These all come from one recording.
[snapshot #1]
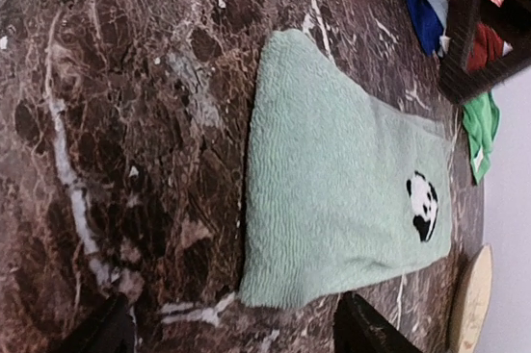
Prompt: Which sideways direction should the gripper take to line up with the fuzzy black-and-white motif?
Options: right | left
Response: right

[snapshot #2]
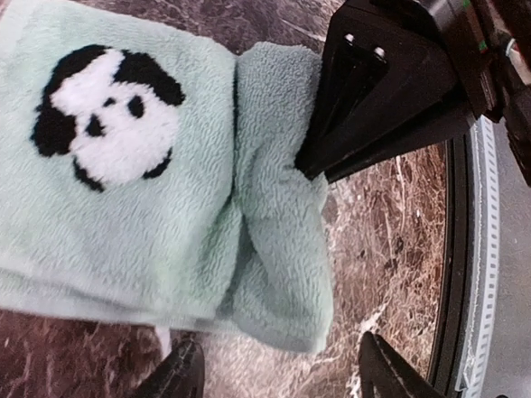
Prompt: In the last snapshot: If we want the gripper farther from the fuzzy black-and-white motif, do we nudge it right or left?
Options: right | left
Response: right

